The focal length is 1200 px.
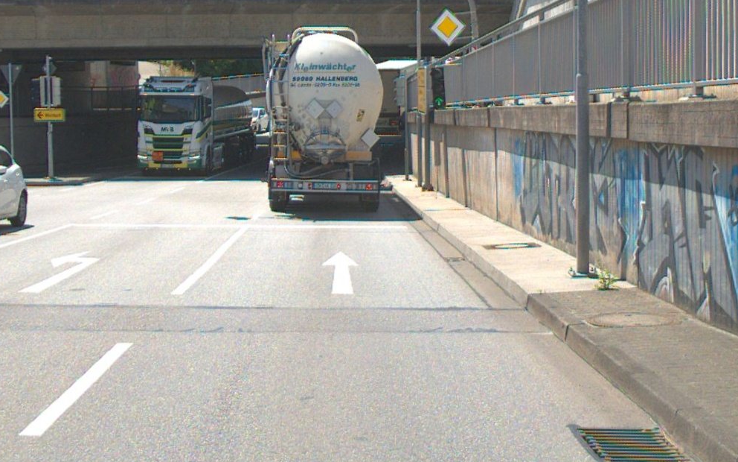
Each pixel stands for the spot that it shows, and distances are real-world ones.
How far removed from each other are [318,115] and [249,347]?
15.7 metres

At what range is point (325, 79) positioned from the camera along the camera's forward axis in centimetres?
2466

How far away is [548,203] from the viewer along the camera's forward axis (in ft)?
54.7

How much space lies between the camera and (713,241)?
31.0 feet

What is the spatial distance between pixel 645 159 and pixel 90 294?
572 cm

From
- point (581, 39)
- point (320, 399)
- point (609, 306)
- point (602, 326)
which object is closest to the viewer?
point (320, 399)

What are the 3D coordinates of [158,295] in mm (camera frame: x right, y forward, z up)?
(-2156, 12322, -620)

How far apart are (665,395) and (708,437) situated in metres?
0.93

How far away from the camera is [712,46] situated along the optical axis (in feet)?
31.3

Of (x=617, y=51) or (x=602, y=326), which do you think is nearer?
(x=602, y=326)

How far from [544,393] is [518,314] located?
3483 mm

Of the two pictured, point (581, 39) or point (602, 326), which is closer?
point (602, 326)

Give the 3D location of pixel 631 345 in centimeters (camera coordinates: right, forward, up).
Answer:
(182, 840, -75)

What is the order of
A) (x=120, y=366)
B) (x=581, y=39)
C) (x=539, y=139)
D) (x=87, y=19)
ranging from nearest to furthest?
(x=120, y=366) < (x=581, y=39) < (x=539, y=139) < (x=87, y=19)

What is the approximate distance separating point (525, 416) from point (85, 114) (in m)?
51.1

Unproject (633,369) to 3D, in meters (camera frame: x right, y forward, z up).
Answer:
(1.70, 7.80, -0.84)

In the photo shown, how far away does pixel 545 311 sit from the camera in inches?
429

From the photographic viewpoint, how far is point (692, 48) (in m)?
10.1

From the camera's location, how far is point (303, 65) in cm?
2473

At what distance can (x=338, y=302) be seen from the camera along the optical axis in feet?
39.1

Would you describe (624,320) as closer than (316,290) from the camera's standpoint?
Yes

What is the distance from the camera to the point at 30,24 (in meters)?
46.0

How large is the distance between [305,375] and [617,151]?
543cm
